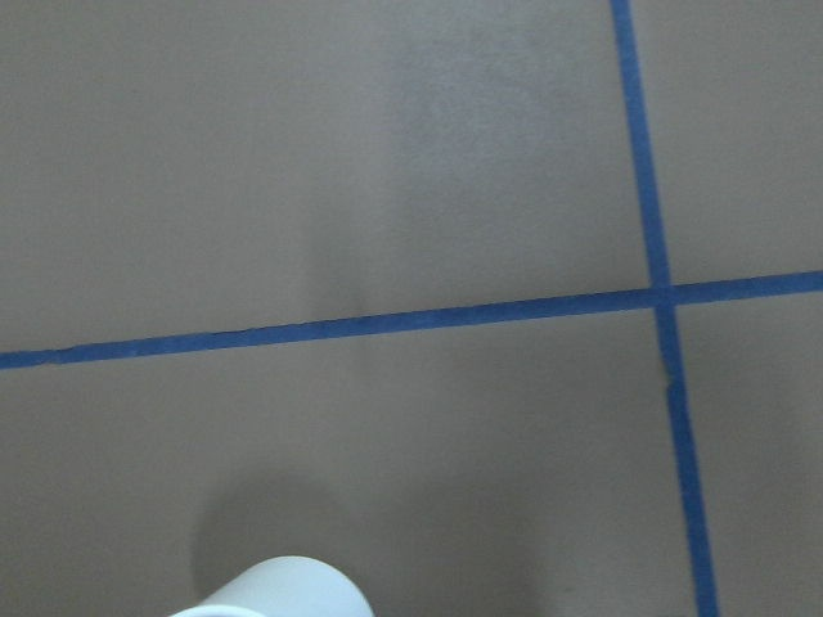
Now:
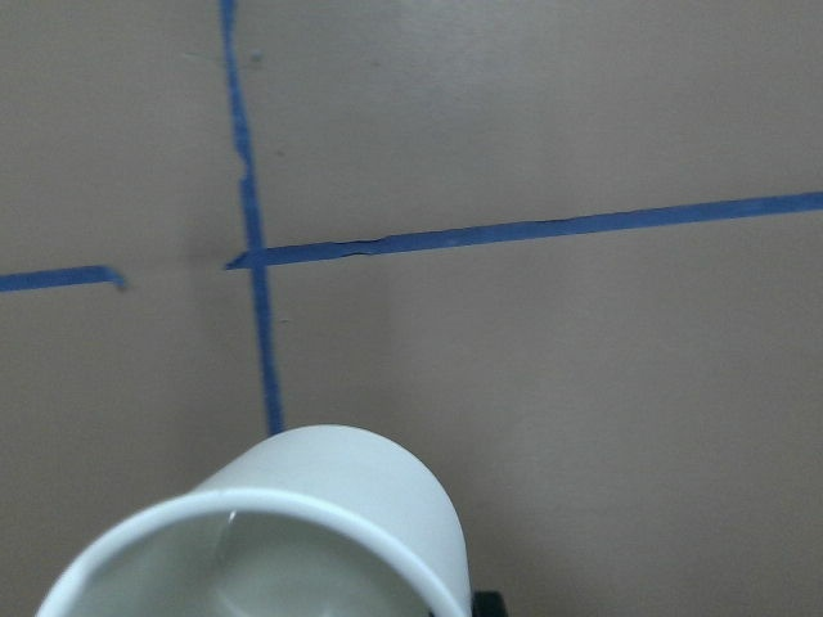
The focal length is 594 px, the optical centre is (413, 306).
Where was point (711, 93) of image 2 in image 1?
[380, 205]
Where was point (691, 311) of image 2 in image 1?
[358, 429]
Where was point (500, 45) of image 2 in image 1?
[186, 165]
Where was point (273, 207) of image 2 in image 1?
out of view
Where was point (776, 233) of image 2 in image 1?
[446, 347]
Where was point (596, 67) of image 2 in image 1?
[271, 183]
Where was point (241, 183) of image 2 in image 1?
out of view
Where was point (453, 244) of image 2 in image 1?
[132, 354]
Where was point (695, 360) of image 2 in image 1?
[362, 482]
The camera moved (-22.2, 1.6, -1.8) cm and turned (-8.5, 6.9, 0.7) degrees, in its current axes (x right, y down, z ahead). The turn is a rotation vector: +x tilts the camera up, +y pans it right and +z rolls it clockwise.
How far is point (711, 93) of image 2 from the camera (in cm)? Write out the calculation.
Same point in image 1: (380, 205)
Lens distortion: small
Without the rotation = (380, 205) rotated by (8.5, -6.9, -0.7) degrees = (303, 110)
Shift in x = 303 - 711 = -408 px
Pixels from centre = 303 - 413 = -110 px
Depth = (focal length * move right - pixels from centre * move ahead) / shift = (594 * (-22.2) - (-110) * (-1.8)) / (-408) = (-13186.8 - 198) / (-408) = -13384.8 / (-408) = 32.8 cm
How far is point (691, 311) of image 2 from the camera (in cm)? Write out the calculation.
Same point in image 1: (358, 429)
Lens distortion: small
Without the rotation = (358, 429) rotated by (8.5, -6.9, -0.7) degrees = (287, 342)
Shift in x = 287 - 691 = -404 px
Pixels from centre = 287 - 413 = -126 px
Depth = (focal length * move right - pixels from centre * move ahead) / shift = (594 * (-22.2) - (-126) * (-1.8)) / (-404) = (-13186.8 - 226.8) / (-404) = -13413.6 / (-404) = 33.2 cm
